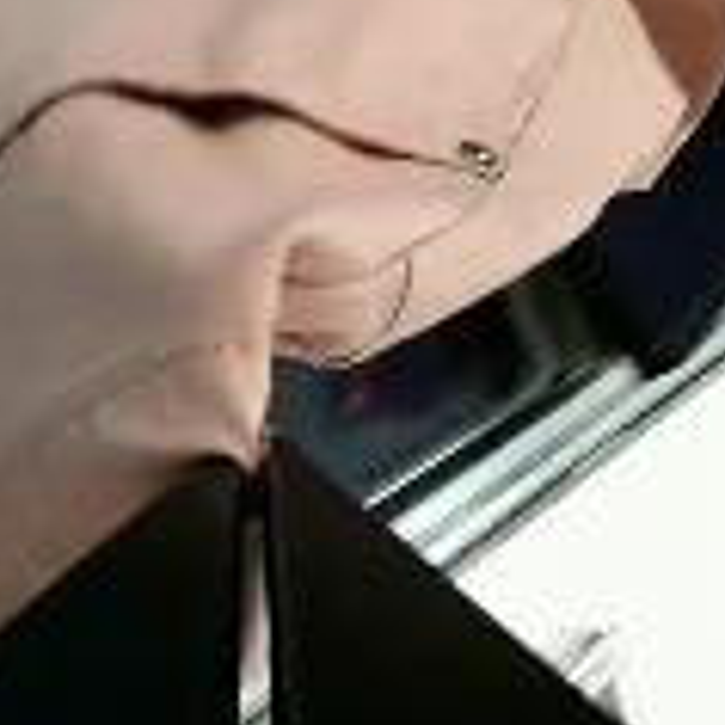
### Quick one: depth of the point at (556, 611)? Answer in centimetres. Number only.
81.9

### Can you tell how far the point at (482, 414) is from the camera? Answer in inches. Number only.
32.1

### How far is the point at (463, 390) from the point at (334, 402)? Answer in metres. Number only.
0.100

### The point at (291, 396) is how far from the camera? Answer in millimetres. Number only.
709

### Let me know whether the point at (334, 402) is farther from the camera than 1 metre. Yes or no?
No

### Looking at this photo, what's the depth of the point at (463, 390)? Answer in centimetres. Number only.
80.4

